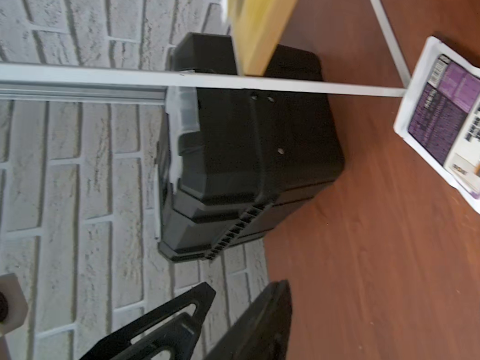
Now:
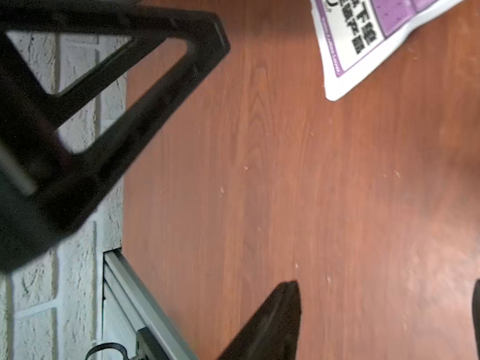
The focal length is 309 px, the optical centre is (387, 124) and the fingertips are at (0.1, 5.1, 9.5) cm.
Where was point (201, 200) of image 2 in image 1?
out of view
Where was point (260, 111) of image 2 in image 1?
[370, 281]
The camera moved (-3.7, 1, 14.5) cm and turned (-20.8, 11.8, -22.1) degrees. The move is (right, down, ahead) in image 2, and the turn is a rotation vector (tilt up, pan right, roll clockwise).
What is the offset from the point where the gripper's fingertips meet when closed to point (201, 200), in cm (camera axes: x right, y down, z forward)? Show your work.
In image 1: out of view, so can't triangulate
Depth by eye ≈ 29.1 cm
Right of the camera ≈ -17.6 cm
Down from the camera ≈ 6.7 cm
From the fingertips = (right, down, depth) - fingertips = (-17.6, 6.7, 29.1) - (0.1, 5.1, 9.5) = (-17.7, 1.6, 19.6) cm
Between the fingers? no
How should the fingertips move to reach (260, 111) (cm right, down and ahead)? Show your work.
In image 1: (370, 281)
Lens distortion: small, but non-square pixels can throw off triangulation
Depth by eye ≈ 22.9 cm
Right of the camera = (x - centre x) * depth / focal length = (260 - 387) * 22.9 / 309 = -9.4 cm
Down from the camera = (y - centre y) * depth / focal length = (111 - 124) * 22.9 / 309 = -1.0 cm
From the fingertips = (right, down, depth) - fingertips = (-9.4, -1.0, 22.9) - (0.1, 5.1, 9.5) = (-9.5, -6.1, 13.4) cm
Between the fingers? no
